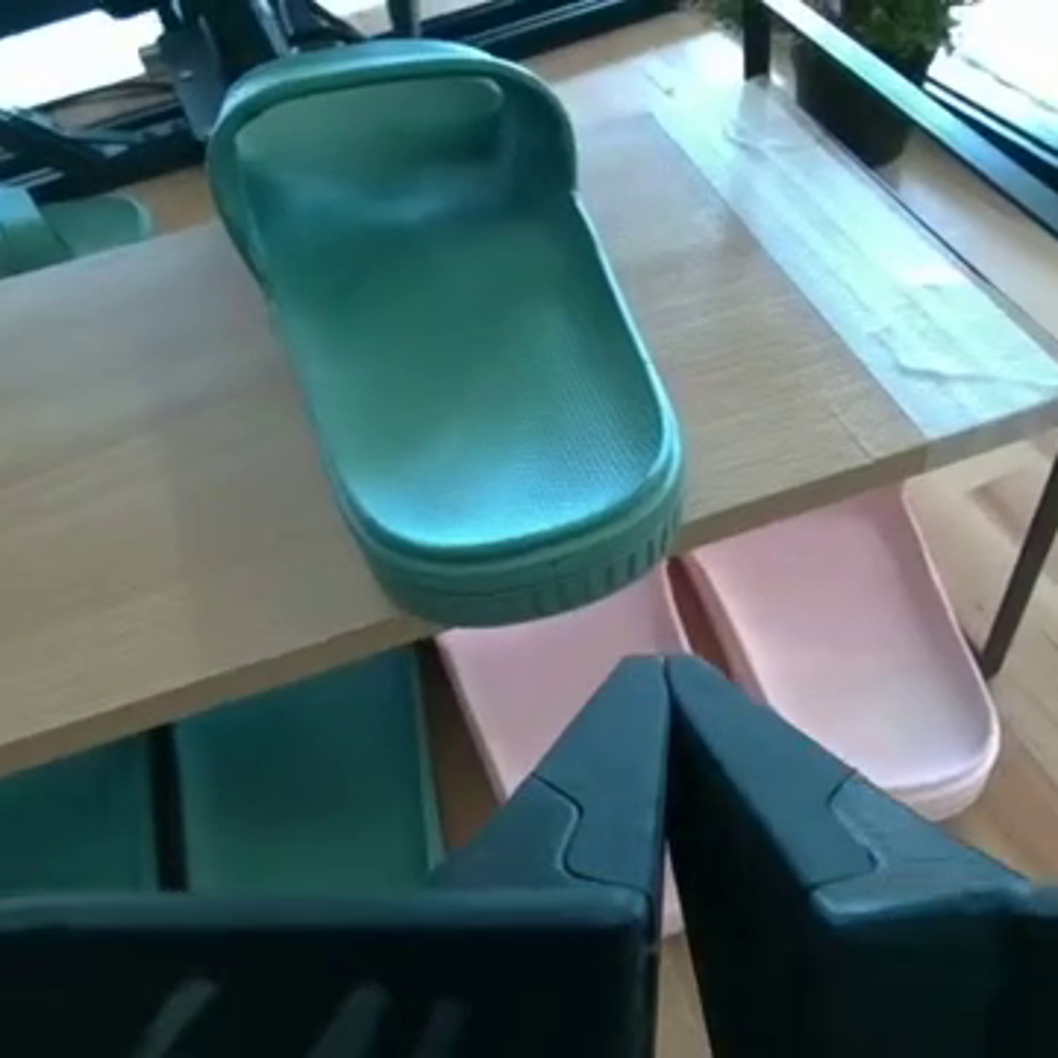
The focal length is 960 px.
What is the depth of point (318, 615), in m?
0.219
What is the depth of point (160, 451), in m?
0.263
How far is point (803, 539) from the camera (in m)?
0.387
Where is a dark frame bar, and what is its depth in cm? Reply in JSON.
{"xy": [1035, 201], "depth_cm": 25.1}
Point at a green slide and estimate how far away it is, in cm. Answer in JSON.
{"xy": [395, 142], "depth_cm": 28.9}
